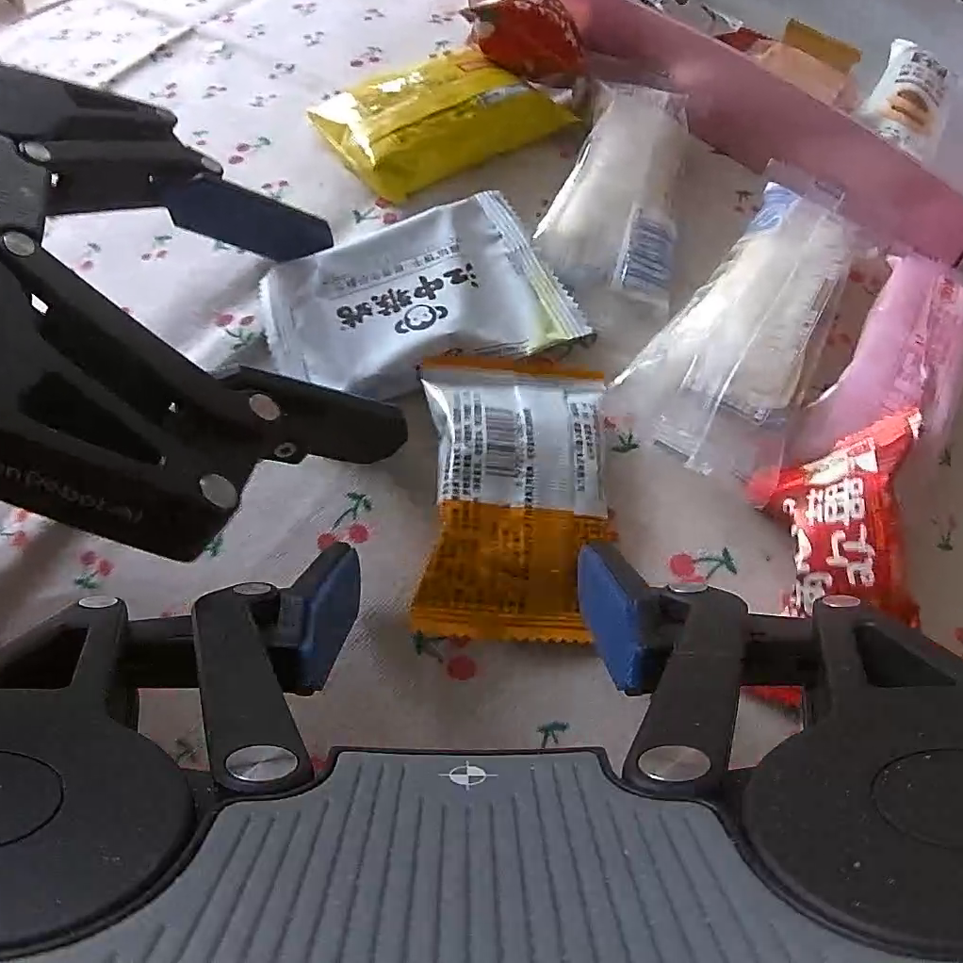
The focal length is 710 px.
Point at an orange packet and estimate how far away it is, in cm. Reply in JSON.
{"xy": [516, 493], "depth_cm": 16.4}
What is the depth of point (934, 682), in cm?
6.4
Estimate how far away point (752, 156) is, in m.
0.244
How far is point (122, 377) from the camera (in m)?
0.124
